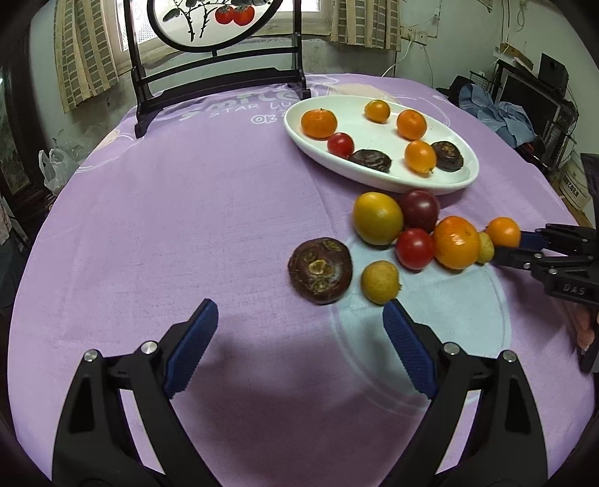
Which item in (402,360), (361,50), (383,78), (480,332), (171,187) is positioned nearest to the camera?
(402,360)

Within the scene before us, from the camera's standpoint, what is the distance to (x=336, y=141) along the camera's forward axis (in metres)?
0.215

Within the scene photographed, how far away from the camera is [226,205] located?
198 mm

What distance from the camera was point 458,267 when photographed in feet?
0.473

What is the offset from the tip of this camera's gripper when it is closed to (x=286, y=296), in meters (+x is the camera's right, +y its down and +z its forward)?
(-0.008, 0.003, 0.016)

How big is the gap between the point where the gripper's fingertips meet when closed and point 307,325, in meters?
0.020

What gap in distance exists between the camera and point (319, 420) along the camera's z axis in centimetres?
9.6

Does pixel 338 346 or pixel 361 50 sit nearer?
pixel 338 346

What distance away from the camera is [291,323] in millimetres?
135

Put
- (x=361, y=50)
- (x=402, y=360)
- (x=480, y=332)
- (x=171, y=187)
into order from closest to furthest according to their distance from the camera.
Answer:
(x=402, y=360), (x=480, y=332), (x=171, y=187), (x=361, y=50)

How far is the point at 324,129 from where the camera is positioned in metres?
0.250

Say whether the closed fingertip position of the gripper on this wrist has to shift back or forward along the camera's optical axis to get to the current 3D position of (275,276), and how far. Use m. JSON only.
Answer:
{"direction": "forward", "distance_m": 0.025}

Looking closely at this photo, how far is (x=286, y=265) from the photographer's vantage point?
16.1 cm

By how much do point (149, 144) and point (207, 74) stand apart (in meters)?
0.785

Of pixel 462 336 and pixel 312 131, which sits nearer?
pixel 462 336

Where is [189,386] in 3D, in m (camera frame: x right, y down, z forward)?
(-0.065, 0.089, 0.105)

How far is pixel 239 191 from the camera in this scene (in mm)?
210

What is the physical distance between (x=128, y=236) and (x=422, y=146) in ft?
1.014

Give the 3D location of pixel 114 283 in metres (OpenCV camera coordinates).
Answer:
(-0.154, 0.038, 0.143)

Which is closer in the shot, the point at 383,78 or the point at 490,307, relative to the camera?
the point at 490,307

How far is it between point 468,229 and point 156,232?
25.9 cm

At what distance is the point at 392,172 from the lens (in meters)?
0.224

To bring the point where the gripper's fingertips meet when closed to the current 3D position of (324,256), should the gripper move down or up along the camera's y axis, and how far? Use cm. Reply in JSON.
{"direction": "up", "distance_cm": 2.4}

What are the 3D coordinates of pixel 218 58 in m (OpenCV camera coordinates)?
(-0.158, -0.351, 0.329)

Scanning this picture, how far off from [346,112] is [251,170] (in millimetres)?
198

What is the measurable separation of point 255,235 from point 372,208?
0.295ft
